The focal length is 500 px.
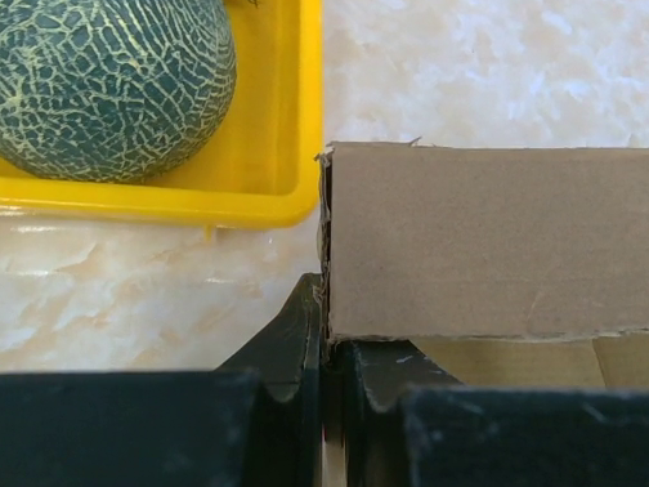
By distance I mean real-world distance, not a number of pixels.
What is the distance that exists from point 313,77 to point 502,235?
155 millimetres

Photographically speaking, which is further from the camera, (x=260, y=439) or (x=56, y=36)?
(x=56, y=36)

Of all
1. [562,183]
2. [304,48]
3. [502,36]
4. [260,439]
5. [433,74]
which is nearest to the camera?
[260,439]

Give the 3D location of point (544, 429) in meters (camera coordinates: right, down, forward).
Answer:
(0.014, 0.012, 0.032)

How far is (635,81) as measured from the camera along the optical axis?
36.0 cm

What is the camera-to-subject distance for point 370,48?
323 millimetres

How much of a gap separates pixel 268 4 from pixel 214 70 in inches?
5.61

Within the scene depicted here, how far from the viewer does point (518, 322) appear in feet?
0.305

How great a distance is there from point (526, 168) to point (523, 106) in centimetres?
24.0

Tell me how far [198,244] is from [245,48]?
4.99 inches

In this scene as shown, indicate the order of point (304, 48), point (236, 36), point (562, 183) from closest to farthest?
point (562, 183) < point (304, 48) < point (236, 36)

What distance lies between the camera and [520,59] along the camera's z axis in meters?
0.345

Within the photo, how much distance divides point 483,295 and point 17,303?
22.9cm

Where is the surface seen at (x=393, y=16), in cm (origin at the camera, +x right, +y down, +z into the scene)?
(4.7, -15.5, 33.5)

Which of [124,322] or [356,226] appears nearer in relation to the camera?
[356,226]

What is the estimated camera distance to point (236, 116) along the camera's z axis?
0.946 ft

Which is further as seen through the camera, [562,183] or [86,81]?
[86,81]

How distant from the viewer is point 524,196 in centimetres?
11.5

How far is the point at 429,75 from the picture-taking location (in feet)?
1.068

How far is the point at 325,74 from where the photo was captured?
31.1 centimetres

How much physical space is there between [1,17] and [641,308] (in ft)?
0.638

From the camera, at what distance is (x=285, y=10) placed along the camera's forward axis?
30.3 cm

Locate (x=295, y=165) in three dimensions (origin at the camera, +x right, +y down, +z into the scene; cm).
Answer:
(-1.3, -3.5, 22.7)
